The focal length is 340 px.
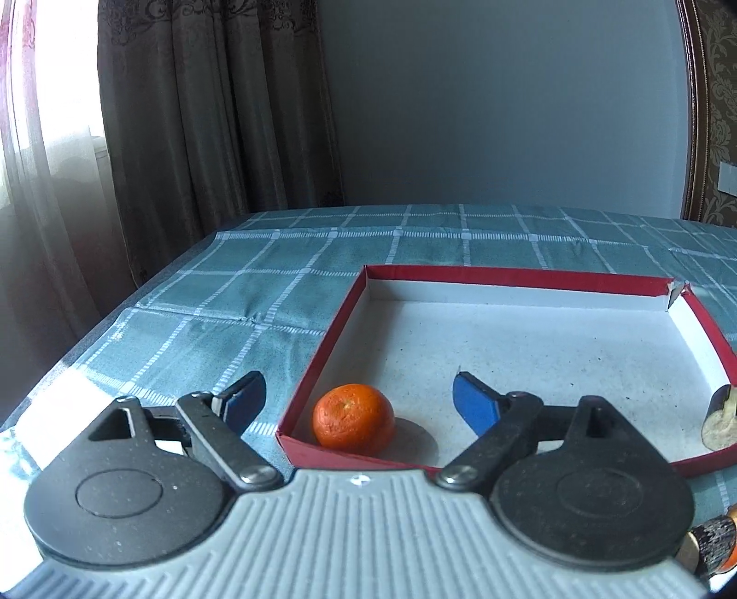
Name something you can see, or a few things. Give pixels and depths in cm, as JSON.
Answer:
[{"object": "orange", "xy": [354, 423], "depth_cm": 16.5}, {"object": "red box", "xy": [516, 273], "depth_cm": 27.8}]

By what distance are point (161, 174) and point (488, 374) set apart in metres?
0.816

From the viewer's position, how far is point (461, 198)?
112.6 centimetres

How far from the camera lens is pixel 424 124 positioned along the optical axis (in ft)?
3.430

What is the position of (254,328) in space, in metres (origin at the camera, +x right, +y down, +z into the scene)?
(-0.095, 0.032, 0.297)

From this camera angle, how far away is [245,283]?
14.83 inches

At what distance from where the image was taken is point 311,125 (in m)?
1.109

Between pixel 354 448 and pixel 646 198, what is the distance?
1.180 metres

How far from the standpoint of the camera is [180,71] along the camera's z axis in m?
0.596

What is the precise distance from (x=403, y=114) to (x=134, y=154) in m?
0.849

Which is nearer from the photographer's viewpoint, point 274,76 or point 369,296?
point 369,296

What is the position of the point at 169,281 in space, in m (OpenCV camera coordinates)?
(-0.255, -0.015, 0.410)

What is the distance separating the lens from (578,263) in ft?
1.133

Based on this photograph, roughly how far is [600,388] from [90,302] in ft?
2.763

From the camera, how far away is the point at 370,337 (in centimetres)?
27.0

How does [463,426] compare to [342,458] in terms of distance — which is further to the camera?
[463,426]

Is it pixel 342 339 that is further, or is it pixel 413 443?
pixel 342 339

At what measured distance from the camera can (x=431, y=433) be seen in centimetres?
18.6
